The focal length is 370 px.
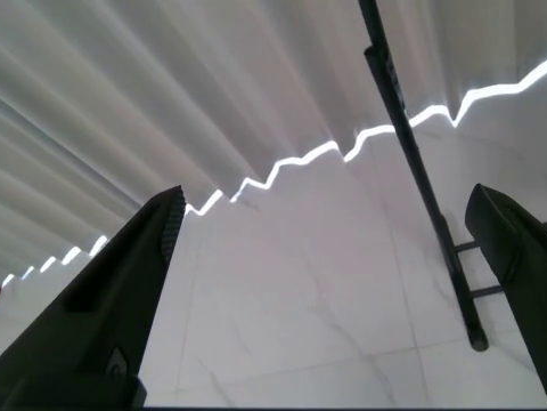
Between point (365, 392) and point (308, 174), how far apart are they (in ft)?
2.771

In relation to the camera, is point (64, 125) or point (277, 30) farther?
point (64, 125)

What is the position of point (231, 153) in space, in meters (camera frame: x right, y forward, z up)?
(-0.163, 1.490, 0.208)

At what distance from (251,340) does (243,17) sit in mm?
1010

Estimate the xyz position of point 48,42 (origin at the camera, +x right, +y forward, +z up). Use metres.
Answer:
(-0.675, 1.140, 0.489)

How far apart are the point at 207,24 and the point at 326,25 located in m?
0.361

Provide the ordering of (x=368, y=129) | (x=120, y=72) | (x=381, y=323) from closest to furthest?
1. (x=381, y=323)
2. (x=120, y=72)
3. (x=368, y=129)

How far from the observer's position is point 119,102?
1300 millimetres

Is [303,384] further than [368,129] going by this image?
No

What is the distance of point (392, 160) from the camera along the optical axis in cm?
134.1

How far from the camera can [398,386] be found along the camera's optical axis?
92.5 cm

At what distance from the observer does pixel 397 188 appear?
1261 millimetres

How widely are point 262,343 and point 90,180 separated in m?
0.985

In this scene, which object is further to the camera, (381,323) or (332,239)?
(332,239)

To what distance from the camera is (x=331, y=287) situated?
46.40 inches

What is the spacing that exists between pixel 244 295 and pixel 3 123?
1048mm

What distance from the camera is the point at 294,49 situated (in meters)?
1.163

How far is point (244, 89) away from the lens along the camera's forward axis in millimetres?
1294

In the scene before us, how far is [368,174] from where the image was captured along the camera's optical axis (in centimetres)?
135.8

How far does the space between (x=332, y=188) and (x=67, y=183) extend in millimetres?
1104

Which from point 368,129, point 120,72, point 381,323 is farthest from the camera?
point 368,129

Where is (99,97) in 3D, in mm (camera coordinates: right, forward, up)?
(-591, 1289, 368)

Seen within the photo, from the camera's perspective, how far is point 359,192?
1.330m
